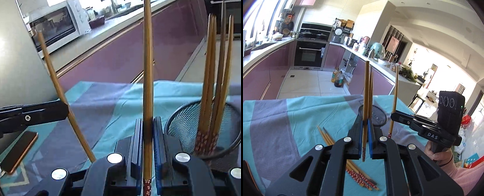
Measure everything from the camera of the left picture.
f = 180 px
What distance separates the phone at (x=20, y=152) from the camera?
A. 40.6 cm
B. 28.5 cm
A
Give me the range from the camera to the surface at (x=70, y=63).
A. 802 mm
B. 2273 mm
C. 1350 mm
A
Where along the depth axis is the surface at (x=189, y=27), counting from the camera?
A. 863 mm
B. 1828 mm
B
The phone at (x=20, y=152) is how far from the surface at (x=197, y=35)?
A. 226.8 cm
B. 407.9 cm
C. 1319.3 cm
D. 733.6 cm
A
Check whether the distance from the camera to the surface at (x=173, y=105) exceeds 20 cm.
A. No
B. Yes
B
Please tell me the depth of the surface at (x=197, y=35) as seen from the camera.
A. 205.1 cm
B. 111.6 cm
A
